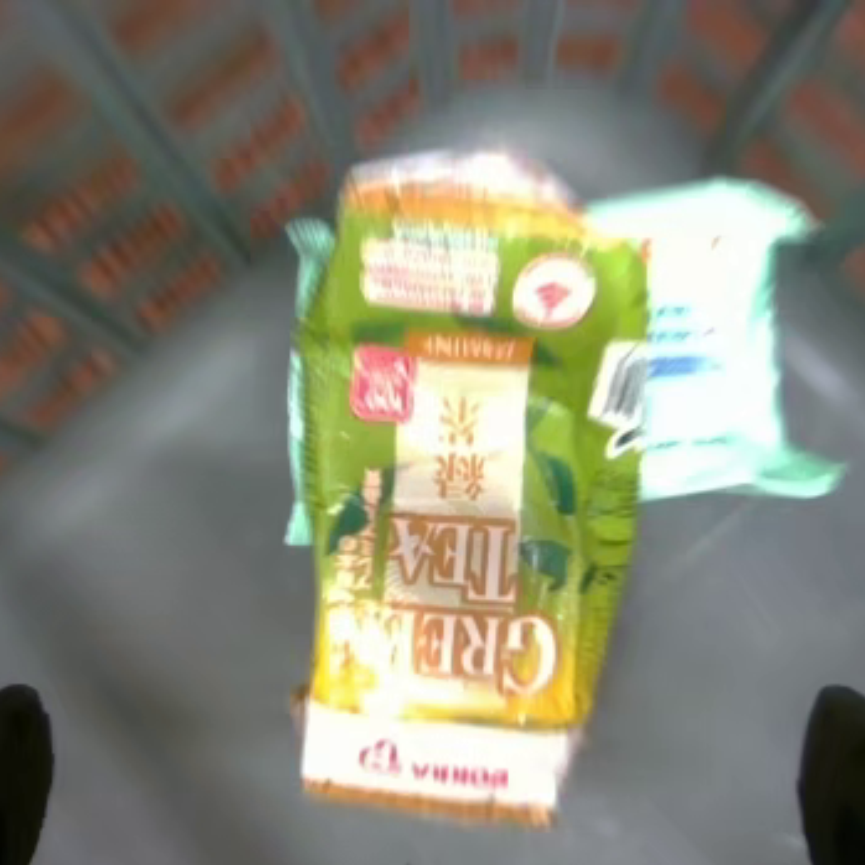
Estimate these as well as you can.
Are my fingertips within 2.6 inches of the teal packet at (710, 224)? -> no
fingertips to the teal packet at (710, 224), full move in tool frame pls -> 2.8 inches to the right, 1.4 inches up and 4.9 inches forward
